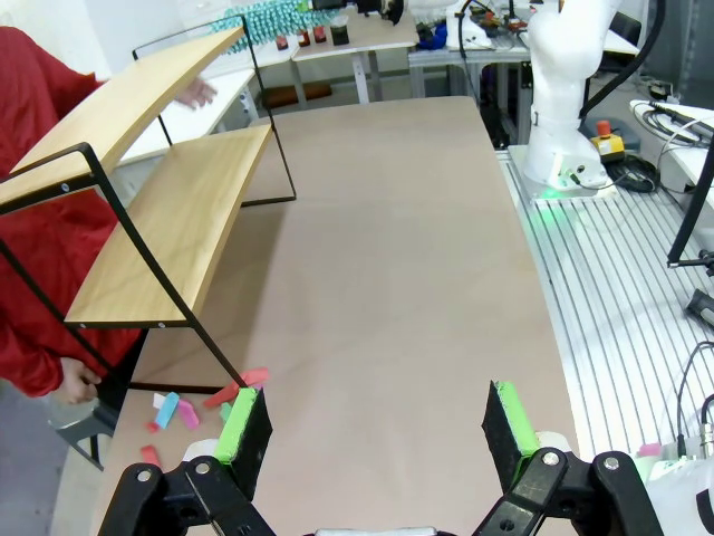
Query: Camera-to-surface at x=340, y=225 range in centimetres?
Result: 68.4
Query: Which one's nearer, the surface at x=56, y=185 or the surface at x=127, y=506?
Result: surface at x=127, y=506
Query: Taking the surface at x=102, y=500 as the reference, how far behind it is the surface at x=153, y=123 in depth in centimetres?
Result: 83.2
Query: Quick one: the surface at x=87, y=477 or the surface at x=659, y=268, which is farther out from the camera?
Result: surface at x=87, y=477
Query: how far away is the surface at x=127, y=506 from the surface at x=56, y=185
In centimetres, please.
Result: 28.0
